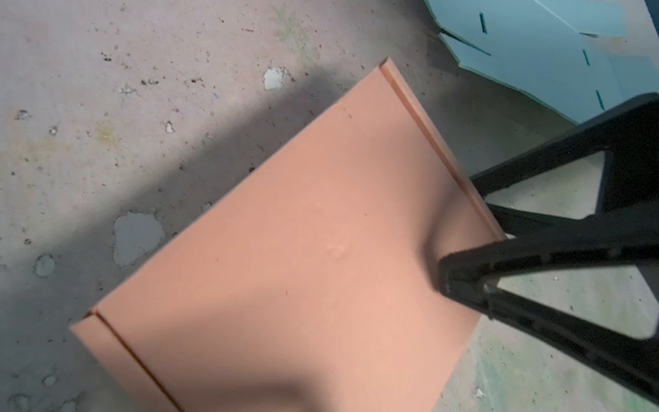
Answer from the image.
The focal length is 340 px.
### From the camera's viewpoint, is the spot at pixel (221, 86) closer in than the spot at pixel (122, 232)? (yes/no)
No

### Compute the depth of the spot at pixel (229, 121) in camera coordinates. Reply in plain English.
6.3 inches, roughly.

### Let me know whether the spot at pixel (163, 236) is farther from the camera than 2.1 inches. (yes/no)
Yes

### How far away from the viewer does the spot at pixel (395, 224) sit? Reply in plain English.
It's 5.6 inches away.

